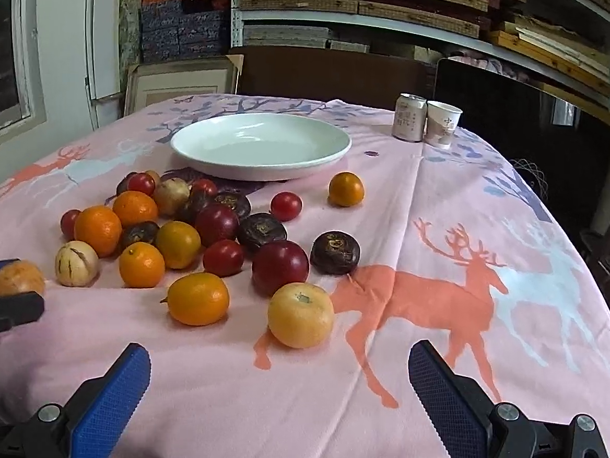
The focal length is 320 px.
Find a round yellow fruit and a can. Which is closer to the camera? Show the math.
Round yellow fruit: pixel (301, 312), depth ≈ 18.4 cm
Can: pixel (411, 109), depth ≈ 53.5 cm
Depths: 18.4 < 53.5
Answer: round yellow fruit
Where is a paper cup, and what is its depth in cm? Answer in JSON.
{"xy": [443, 118], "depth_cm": 51.5}
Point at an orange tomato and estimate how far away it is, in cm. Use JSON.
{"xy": [97, 227], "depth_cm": 24.1}
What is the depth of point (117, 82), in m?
1.404
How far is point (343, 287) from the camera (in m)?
0.239
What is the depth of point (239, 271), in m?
0.250
